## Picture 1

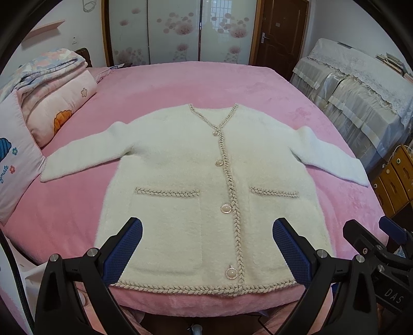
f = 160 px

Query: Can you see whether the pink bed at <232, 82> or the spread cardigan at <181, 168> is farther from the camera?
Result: the pink bed
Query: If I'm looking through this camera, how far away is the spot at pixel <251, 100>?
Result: 67.2 centimeters
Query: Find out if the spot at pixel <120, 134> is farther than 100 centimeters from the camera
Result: nope
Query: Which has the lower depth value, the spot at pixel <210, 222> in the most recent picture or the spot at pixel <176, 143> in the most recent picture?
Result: the spot at pixel <210, 222> in the most recent picture
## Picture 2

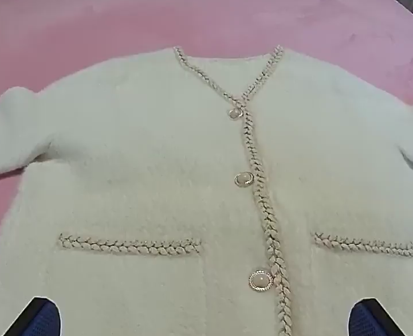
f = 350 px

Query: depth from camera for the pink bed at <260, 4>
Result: 84.9 centimeters
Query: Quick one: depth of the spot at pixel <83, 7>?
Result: 83.3 centimeters
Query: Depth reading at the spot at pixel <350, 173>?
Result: 41.5 centimeters
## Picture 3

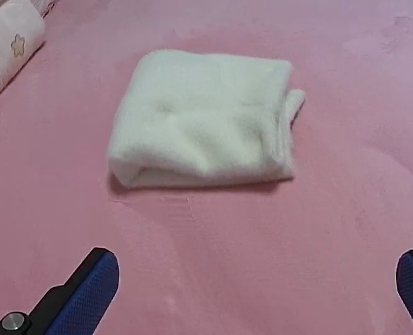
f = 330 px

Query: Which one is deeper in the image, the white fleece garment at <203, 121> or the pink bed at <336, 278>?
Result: the white fleece garment
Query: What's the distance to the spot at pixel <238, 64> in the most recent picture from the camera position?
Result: 60.4 centimeters
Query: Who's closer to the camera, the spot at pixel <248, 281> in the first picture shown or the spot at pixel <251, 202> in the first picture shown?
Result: the spot at pixel <248, 281> in the first picture shown
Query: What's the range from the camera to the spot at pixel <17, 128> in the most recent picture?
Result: 64.7 centimeters
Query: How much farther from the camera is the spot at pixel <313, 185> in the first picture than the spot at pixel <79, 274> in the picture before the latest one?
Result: 5.7 centimeters
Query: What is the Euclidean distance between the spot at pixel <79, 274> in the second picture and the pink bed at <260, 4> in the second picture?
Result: 80.0 centimeters
